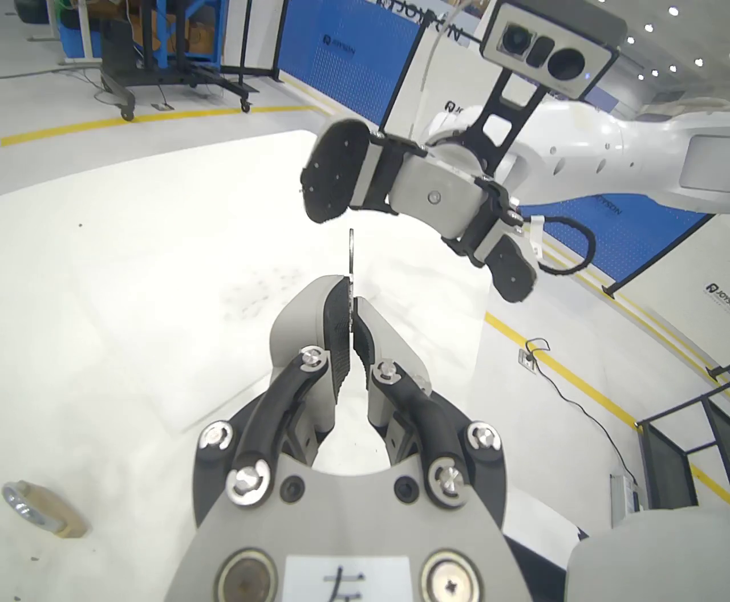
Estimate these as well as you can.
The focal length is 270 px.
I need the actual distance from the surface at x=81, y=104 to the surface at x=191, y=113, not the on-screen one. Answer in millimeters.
687 millimeters

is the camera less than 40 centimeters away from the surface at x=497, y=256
Yes

